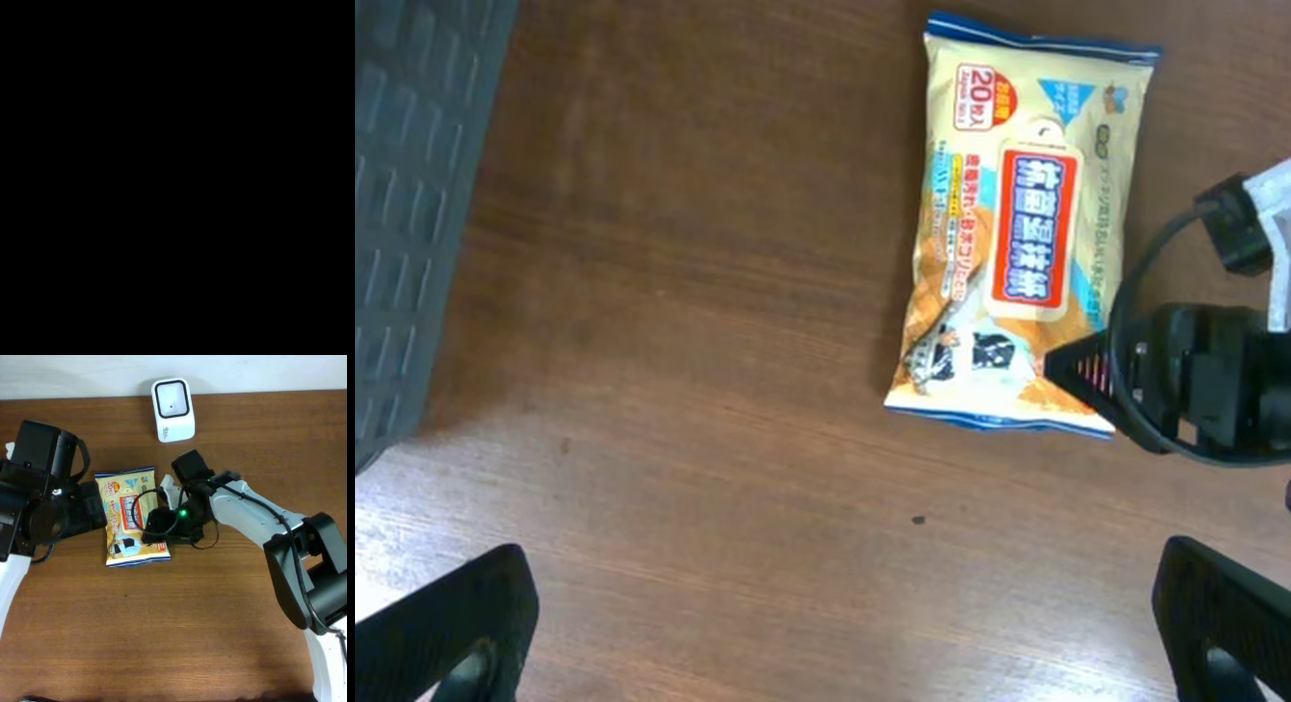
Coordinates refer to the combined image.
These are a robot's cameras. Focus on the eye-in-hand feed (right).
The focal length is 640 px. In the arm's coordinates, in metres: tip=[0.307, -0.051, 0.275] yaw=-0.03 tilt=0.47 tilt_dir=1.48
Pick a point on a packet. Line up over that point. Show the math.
Packet: at (1025, 243)
Where the gripper would land: (833, 413)
Error right in the image ≈ 0.105 m
Error up in the image ≈ 0.098 m
Image right, in the arm's axes = (cos(yaw), sin(yaw)) = (cos(-0.03), sin(-0.03)) = (1.000, -0.030)
Image up, in the arm's axes = (-sin(yaw), cos(yaw)) = (0.030, 1.000)
Move = error right × image right + error up × image up = 0.105 × (1.000, -0.030) + 0.098 × (0.030, 1.000) = (0.108, 0.095) m
New position = tip + move = (0.307, -0.051) + (0.108, 0.095) = (0.415, 0.044) m
Distance to move = √(0.108² + 0.095²) = 0.144 m
Lined up before the move (within 0.02 m)? 0.144 ≥ 0.02, so no
